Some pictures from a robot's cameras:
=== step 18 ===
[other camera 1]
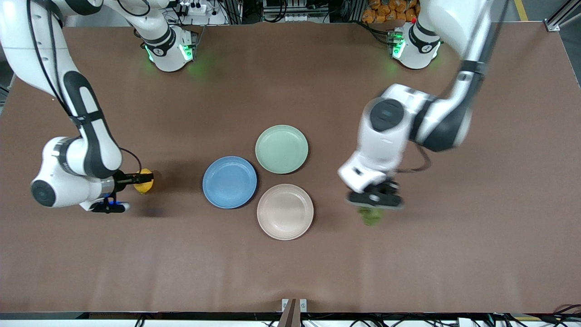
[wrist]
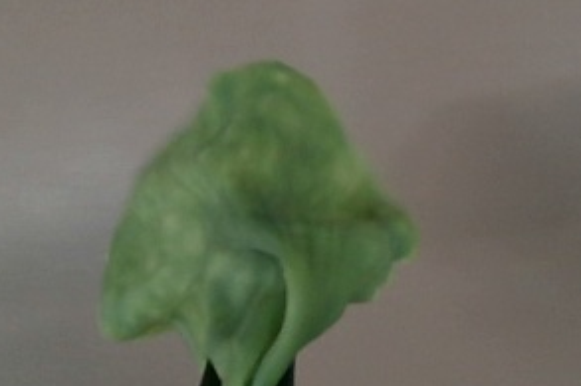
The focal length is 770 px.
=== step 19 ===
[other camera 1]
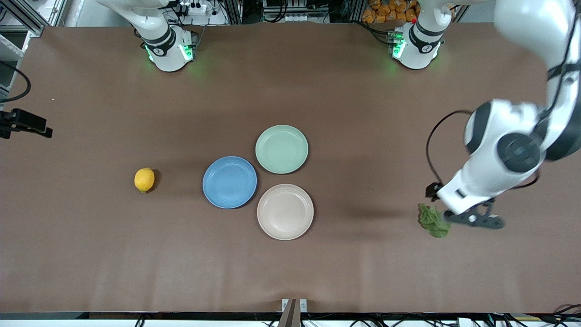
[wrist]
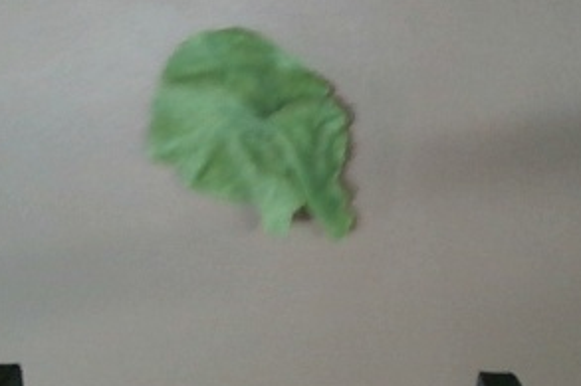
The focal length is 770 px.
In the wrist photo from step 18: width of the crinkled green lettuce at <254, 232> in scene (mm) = 69
